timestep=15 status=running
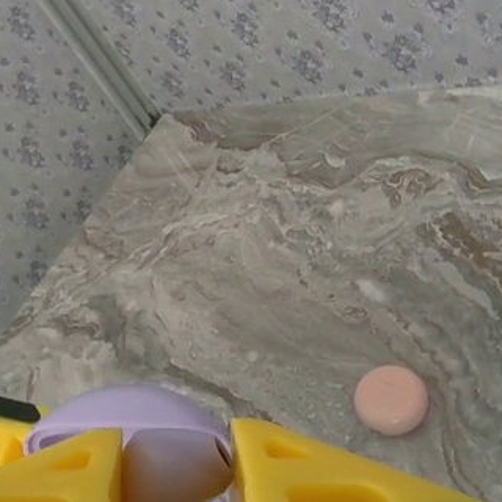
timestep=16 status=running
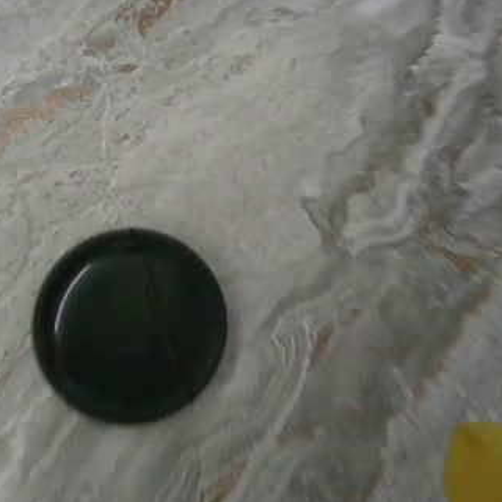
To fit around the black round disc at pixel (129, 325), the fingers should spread 4.8 cm.
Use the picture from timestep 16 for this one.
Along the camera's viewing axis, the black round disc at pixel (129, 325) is 15.0 cm out.
